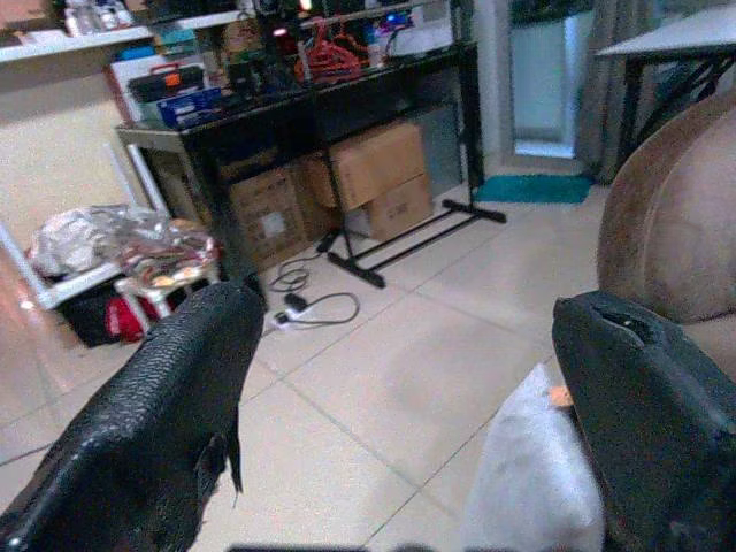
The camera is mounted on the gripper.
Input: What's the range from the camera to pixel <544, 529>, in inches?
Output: About 21.7 inches.
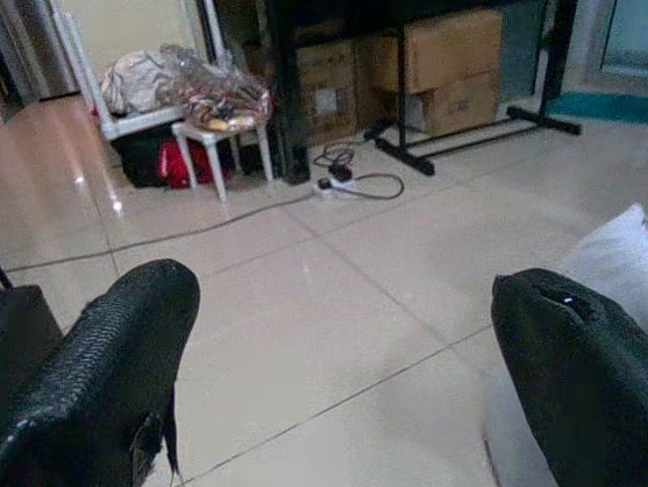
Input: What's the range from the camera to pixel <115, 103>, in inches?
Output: About 67.3 inches.
